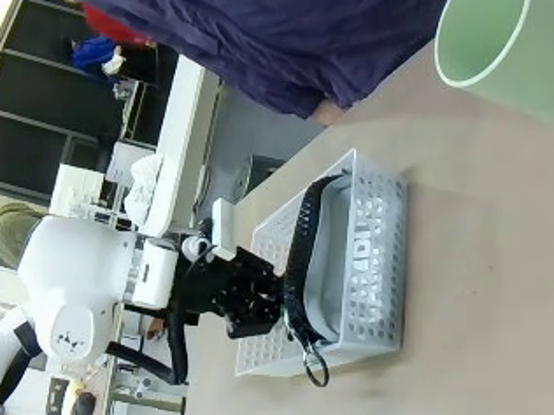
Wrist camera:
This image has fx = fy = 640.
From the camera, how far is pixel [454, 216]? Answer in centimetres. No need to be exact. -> about 56 centimetres
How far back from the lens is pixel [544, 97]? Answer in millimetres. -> about 329 millimetres
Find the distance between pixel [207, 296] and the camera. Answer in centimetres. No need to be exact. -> about 63 centimetres
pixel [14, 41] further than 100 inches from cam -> yep
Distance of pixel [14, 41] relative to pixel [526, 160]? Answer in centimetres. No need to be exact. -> about 549 centimetres
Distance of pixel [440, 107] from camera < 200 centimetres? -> yep
